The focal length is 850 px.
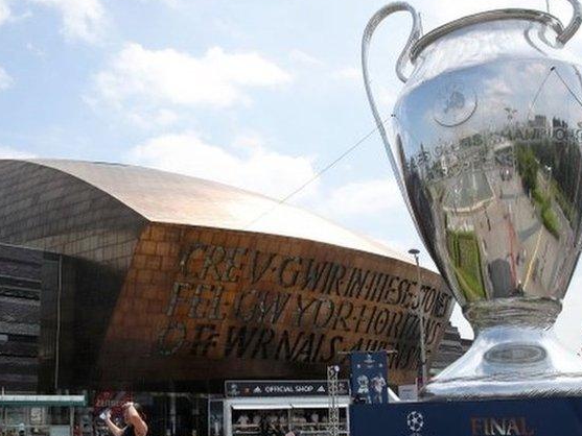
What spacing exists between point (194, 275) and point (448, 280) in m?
31.0

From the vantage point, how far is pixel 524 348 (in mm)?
15366

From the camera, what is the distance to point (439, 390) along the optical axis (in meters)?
16.3

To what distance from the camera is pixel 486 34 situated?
15762mm

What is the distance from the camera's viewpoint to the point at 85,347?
49622 millimetres

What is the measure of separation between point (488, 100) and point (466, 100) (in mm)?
370

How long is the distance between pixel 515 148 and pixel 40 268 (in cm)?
4027

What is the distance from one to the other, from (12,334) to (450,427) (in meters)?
36.5

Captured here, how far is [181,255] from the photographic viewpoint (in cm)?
4558

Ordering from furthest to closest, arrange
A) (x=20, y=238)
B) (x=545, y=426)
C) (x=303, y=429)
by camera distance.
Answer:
(x=20, y=238), (x=303, y=429), (x=545, y=426)

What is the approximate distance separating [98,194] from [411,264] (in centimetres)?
2103

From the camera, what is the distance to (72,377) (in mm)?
50588

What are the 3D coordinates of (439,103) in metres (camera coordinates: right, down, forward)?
(2.60, -2.02, 15.39)

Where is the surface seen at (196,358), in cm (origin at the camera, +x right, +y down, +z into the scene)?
(-543, 812, 4912)

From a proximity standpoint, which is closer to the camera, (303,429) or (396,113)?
(396,113)

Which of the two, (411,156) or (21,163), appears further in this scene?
(21,163)

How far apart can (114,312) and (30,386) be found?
6.82 m

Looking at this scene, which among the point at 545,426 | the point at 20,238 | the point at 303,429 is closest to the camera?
the point at 545,426

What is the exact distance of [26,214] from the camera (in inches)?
2189

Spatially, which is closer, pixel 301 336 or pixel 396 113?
pixel 396 113

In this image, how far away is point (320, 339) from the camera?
53625 millimetres

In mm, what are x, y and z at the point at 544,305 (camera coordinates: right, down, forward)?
(4386, 1514, 15399)

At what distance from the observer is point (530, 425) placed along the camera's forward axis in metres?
15.2
